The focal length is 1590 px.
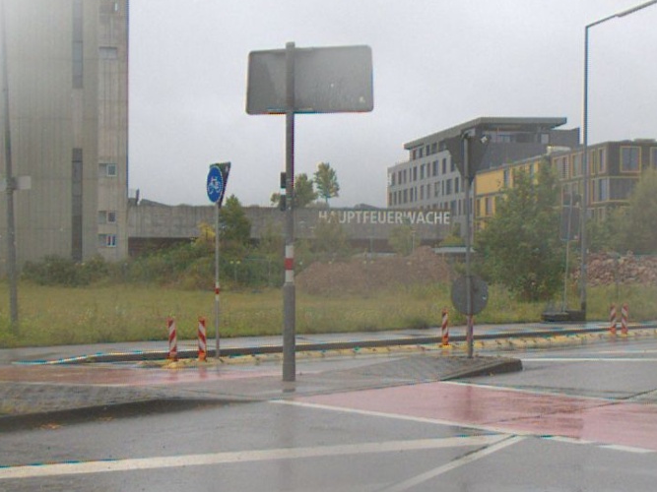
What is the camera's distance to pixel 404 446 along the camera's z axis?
1435 cm

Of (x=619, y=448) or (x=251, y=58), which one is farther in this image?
(x=251, y=58)

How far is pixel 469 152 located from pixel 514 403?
20.5 feet

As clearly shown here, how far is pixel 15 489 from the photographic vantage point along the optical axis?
1144 centimetres

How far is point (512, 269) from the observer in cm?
5806

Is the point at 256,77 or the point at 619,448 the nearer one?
the point at 619,448

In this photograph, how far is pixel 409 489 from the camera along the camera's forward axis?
11.6m

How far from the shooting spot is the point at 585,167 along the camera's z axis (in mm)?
46915

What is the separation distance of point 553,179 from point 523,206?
1.52 metres

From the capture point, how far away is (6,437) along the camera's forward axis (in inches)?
565

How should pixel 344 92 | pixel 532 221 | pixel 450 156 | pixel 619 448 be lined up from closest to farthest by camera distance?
pixel 619 448
pixel 344 92
pixel 450 156
pixel 532 221

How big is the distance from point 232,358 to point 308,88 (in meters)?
11.1

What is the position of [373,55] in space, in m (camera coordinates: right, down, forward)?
(0.58, -2.32, 20.36)

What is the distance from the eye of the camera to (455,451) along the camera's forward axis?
1425 centimetres

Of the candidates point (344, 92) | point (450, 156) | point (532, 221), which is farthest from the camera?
point (532, 221)

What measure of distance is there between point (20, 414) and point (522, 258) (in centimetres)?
4433

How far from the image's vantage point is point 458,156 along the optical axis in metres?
24.3

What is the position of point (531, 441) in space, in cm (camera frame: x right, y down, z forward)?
(196, 180, 1533)

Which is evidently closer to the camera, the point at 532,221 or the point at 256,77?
the point at 256,77

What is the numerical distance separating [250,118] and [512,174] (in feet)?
127

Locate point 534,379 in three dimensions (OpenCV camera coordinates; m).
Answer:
(2.96, 1.82, 22.80)

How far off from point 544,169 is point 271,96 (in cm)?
3848

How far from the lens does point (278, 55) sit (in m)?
20.9
